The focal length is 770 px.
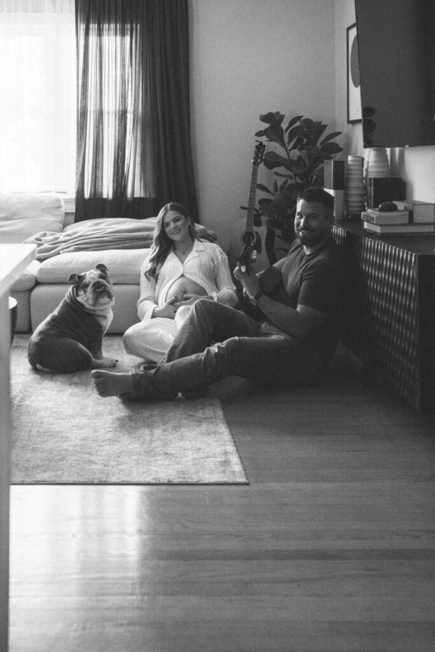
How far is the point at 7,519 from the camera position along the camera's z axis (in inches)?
53.6

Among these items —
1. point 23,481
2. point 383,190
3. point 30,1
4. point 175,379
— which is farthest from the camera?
point 30,1

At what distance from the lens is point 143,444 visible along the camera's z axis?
2.86 metres

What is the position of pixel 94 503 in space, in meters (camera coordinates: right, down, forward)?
(-0.37, 0.54, 2.33)

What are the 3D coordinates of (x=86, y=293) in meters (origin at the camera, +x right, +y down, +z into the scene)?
(-0.66, -0.17, 3.91)

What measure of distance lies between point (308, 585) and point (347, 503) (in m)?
0.53

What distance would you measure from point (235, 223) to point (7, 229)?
1694 millimetres

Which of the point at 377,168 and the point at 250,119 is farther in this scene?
the point at 250,119

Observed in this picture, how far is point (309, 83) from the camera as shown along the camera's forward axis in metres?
6.02

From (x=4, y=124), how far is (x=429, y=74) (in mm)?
3775

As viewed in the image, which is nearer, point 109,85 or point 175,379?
point 175,379

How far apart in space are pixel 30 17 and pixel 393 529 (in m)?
5.05

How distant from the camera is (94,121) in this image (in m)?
5.88

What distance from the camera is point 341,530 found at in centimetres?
215

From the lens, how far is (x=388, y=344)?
123 inches

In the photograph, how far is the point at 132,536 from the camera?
6.96 feet

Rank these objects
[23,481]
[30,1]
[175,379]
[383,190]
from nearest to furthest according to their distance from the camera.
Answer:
[23,481]
[175,379]
[383,190]
[30,1]

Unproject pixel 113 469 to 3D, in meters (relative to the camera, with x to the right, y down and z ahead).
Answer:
(-0.35, 0.48, 2.60)

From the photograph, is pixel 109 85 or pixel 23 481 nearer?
pixel 23 481

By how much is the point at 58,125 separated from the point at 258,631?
5055 millimetres

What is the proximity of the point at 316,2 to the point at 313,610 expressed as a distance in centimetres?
524

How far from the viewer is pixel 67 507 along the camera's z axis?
230 centimetres

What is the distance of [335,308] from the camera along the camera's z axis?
342cm
